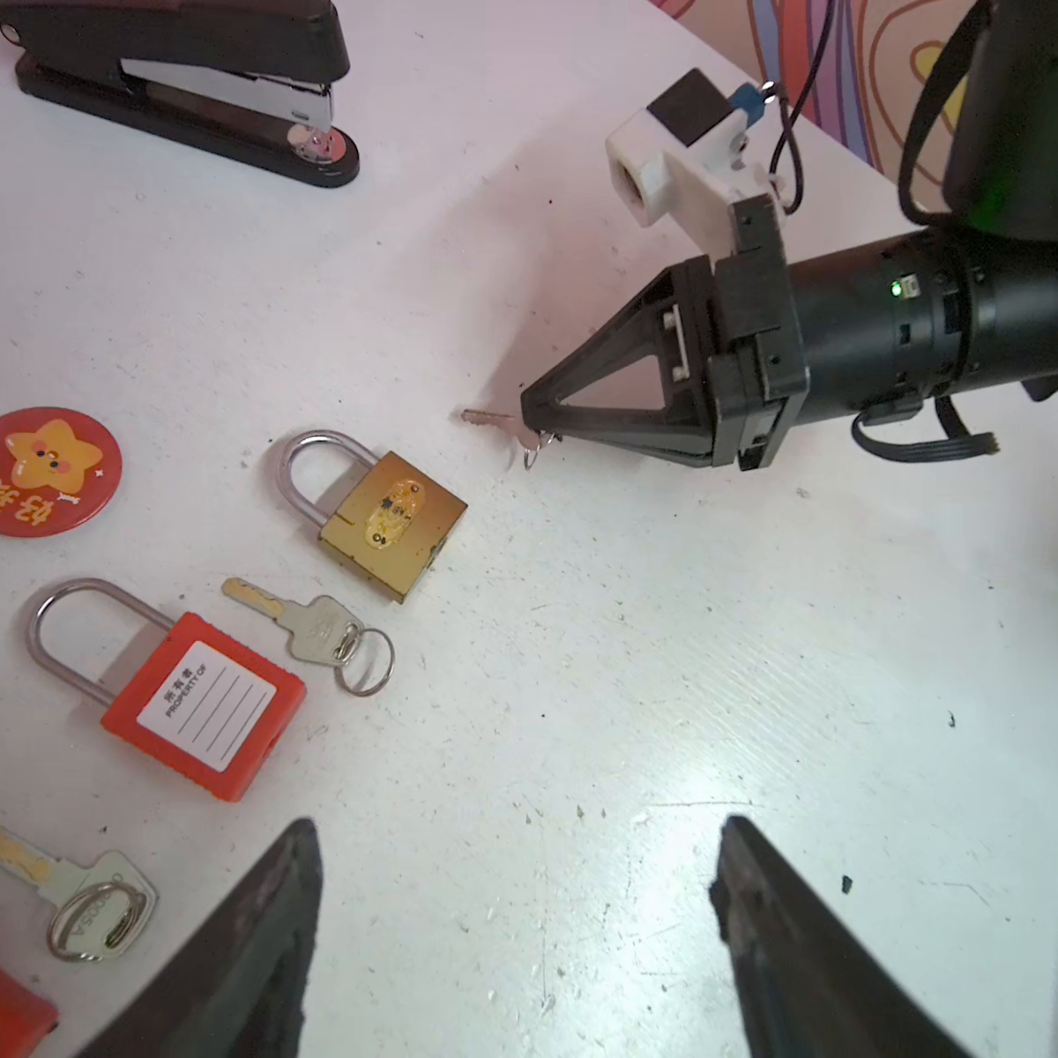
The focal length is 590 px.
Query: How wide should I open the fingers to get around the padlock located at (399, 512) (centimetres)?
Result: About 4.6 centimetres.
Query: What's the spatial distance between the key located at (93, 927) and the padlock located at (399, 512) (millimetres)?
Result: About 149 millimetres.
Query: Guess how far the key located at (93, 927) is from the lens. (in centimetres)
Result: About 17.1 centimetres.
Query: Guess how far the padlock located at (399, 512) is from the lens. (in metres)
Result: About 0.231 metres.
